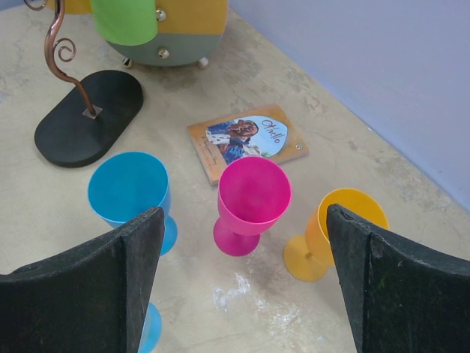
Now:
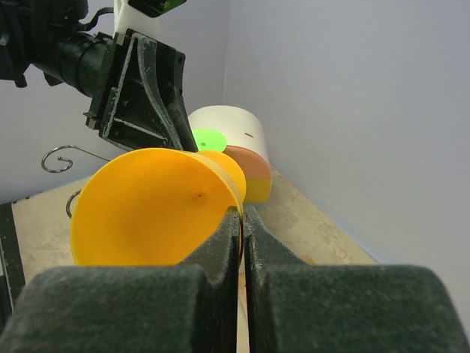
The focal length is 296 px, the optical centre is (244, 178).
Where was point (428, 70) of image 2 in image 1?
out of view
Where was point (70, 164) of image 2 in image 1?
out of view
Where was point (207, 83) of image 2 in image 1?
out of view
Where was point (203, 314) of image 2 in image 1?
on the gripper
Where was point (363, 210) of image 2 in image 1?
[341, 46]
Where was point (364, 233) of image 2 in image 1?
[339, 77]
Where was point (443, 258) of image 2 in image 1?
[430, 89]
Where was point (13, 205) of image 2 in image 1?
out of view
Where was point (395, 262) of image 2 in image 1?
[372, 107]
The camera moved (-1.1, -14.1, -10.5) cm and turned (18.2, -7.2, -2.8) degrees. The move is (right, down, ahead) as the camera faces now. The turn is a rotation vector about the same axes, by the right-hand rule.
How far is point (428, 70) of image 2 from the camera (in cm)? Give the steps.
Same point in image 1: out of view, so can't triangulate
Depth by eye: about 50.2 cm
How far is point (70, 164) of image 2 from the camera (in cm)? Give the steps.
Same point in image 1: out of view, so can't triangulate
Depth by eye: about 82.7 cm
